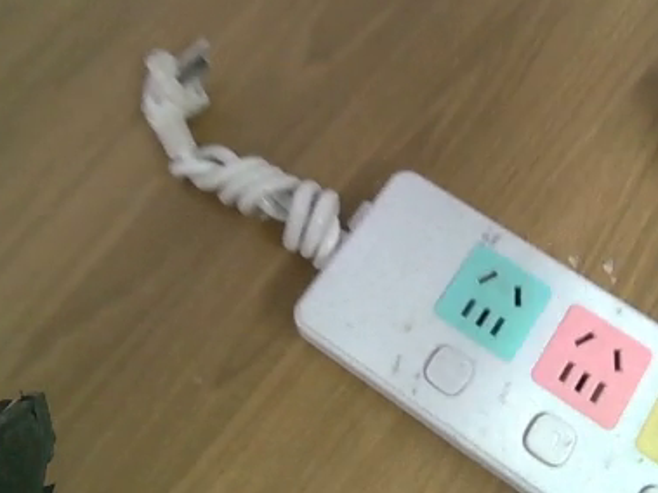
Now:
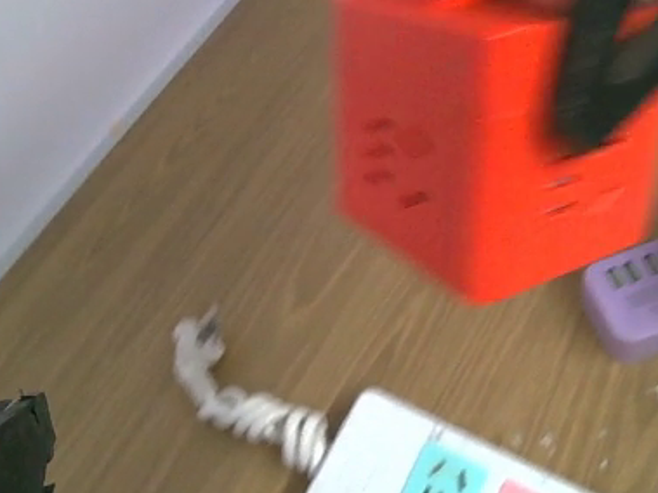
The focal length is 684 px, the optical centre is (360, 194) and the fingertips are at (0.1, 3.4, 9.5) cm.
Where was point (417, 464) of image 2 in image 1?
[463, 268]
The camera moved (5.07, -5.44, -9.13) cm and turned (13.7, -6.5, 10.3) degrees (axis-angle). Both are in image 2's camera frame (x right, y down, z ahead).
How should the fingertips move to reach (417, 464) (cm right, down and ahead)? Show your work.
Same point in image 1: (463, 268)
Lens distortion: small
Corrected for the turn = (463, 268) rotated by (-13.7, 6.5, -10.3) degrees = (580, 416)
Disparity in x = 580 - 417 = 163 px
Pixels from centre = 580 - 360 = 220 px
Depth = (focal length · move right - pixels from centre · move ahead) / disparity = (684 · 5.07 - 220 · (-9.13)) / 163 = (3467.88 - (-2008.6)) / 163 = 5476.48 / 163 = 33.6 cm
Right of the camera = (x - centre x) · depth / focal length = (417 - 360) · 33.6 / 684 = 2.8 cm
Down from the camera = (y - centre y) · depth / focal length = (464 - 194) · 33.6 / 684 = 13.3 cm
Offset = (right, down, depth) - fingertips = (2.8, 13.3, 33.6) - (0.1, 3.4, 9.5) = (2.7, 9.9, 24.1) cm
Between the fingers? no
